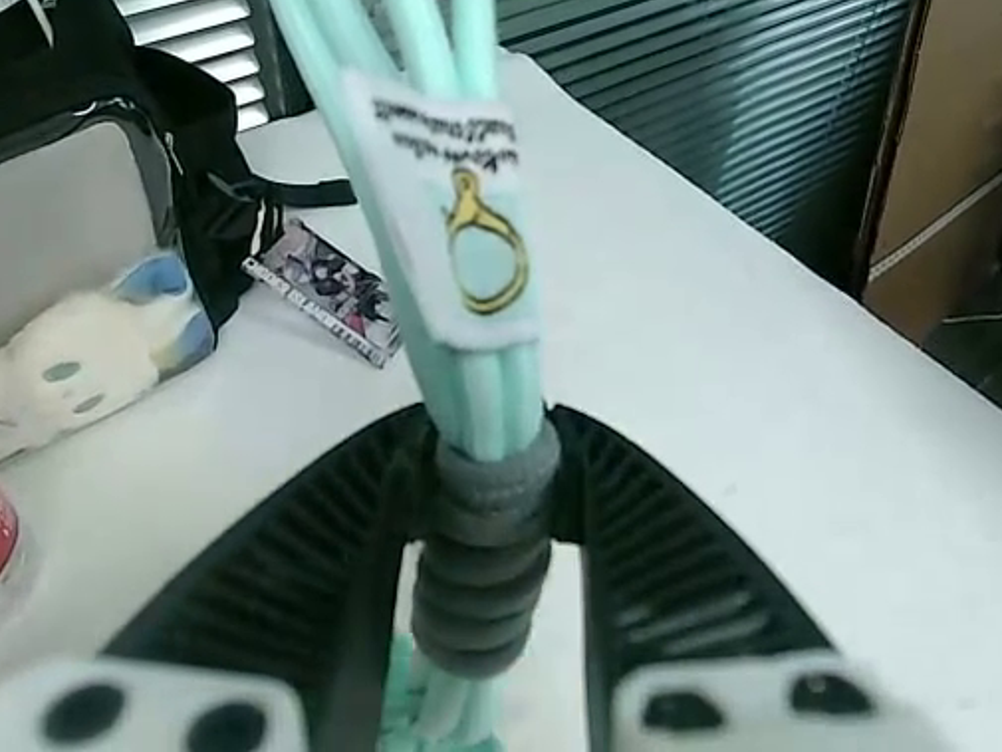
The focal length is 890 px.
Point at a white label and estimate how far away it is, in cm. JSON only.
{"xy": [443, 157], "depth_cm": 10.9}
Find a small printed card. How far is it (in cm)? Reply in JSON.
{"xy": [302, 266], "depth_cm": 51.9}
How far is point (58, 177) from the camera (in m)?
0.376
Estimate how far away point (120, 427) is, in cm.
47.1
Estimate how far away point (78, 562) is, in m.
0.418
